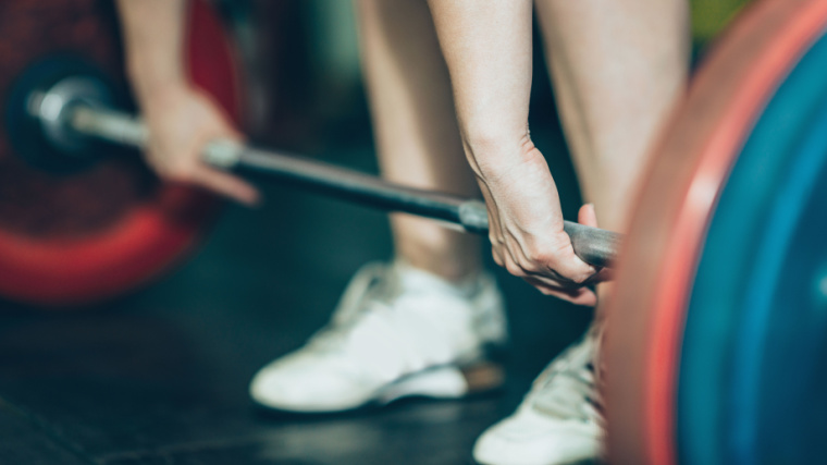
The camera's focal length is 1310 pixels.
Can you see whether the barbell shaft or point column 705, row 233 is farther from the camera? The barbell shaft.
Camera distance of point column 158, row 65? About 2.24 m.
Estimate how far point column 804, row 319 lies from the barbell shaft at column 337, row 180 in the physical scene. About 0.84 m.
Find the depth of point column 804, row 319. About 1.34 m.
